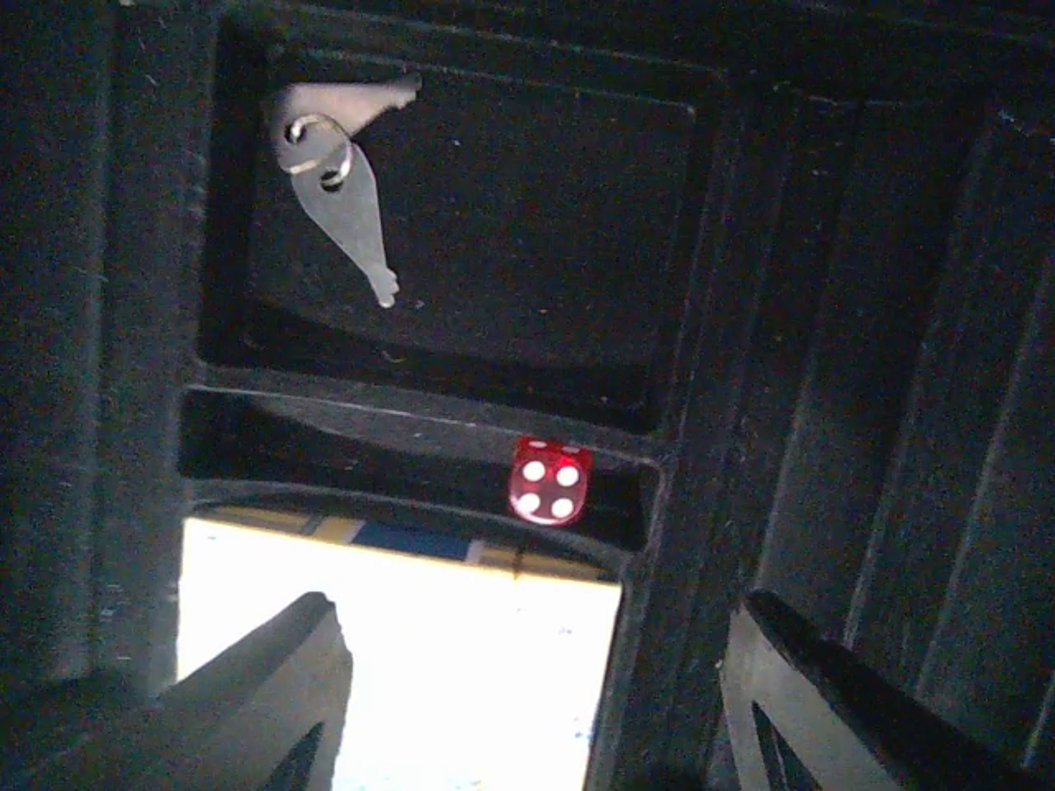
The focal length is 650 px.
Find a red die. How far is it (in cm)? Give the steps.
Position in the image: (551, 470)
Edge pixels: (541, 522), (557, 441)
Span in pixels = √((557 - 541)² + (522 - 441)²) = 83 px
Real span ≈ 1.7 cm
Distance from the camera = focal length · real span / span in pixels = 650 · 1.7 / 83 = 13.3 cm
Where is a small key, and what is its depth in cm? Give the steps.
Position in the image: (342, 205)
Edge pixels: (323, 161), (393, 301)
Span in pixels = √((393 - 323)² + (301 - 161)²) = 157 px
Real span ≈ 3.3 cm
Distance from the camera = focal length · real span / span in pixels = 650 · 3.3 / 157 = 13.7 cm
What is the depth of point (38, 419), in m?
0.146
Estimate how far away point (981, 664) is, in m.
0.152
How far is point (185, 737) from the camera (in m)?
0.061
